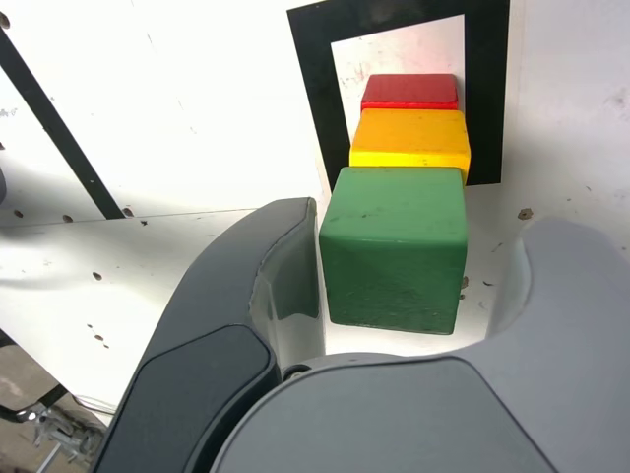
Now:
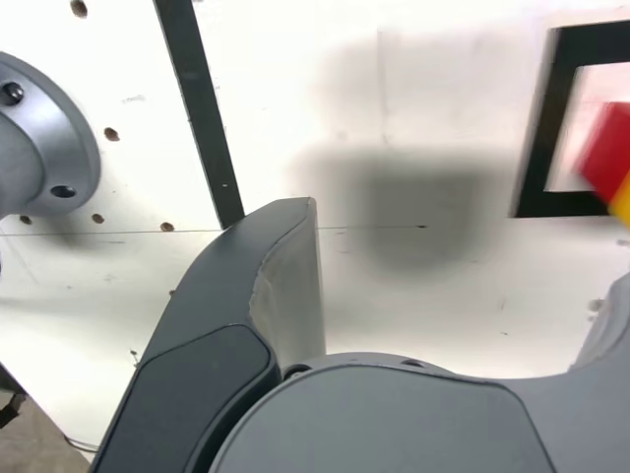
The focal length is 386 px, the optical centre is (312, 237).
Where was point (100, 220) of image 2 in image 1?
[20, 215]
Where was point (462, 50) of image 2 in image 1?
[219, 43]
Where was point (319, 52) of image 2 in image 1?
[110, 61]
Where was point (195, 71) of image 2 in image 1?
[30, 88]
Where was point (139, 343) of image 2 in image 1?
[89, 317]
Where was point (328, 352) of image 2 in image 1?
hidden
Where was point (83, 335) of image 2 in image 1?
[48, 310]
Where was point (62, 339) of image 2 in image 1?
[36, 314]
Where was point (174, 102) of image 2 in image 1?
[28, 115]
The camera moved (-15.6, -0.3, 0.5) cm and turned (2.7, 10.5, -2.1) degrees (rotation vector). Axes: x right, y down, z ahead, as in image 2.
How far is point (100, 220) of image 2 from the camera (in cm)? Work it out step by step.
In image 1: (20, 215)
Lens distortion: small
With the camera's turn undone = (20, 215) rotated by (-2.7, -10.5, 2.1) degrees = (-109, 217)
Parallax in x = -109 - 100 = -209 px
Pixels from centre = -109 - 312 = -421 px
Depth = (focal length * move right - pixels from centre * move ahead) / parallax = (386 * (-15.6) - (-421) * 0.5) / (-209) = (-6021.6 - (-210.5)) / (-209) = -5811.1 / (-209) = 27.8 cm
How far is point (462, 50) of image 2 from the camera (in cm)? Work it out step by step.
In image 1: (219, 43)
Lens distortion: small
With the camera's turn undone = (219, 43) rotated by (-2.7, -10.5, 2.1) degrees = (150, 50)
Parallax in x = 150 - 462 = -312 px
Pixels from centre = 150 - 312 = -162 px
Depth = (focal length * move right - pixels from centre * move ahead) / parallax = (386 * (-15.6) - (-162) * 0.5) / (-312) = (-6021.6 - (-81)) / (-312) = -5940.6 / (-312) = 19.0 cm
